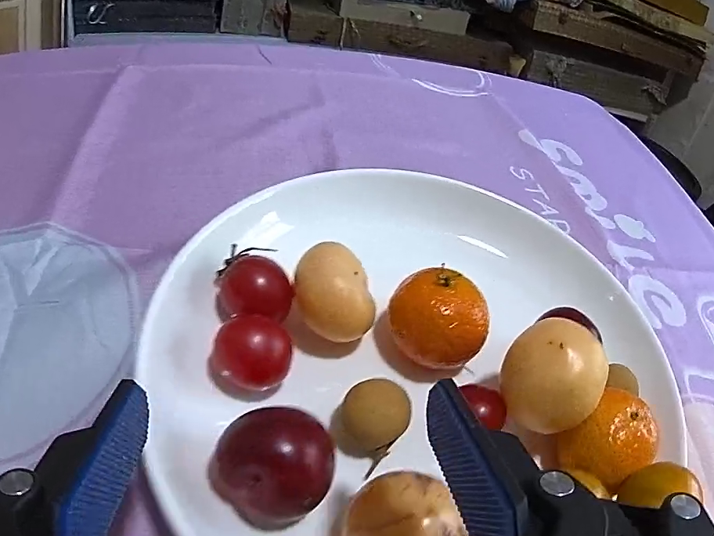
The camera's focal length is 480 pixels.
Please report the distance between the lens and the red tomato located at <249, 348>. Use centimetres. 18.7 cm
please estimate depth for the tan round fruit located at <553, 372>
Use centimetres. 15.9 cm
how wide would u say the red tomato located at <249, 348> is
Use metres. 0.031 m
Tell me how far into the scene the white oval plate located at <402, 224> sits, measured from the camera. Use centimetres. 27.5 cm
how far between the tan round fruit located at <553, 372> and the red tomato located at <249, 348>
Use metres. 0.119 m
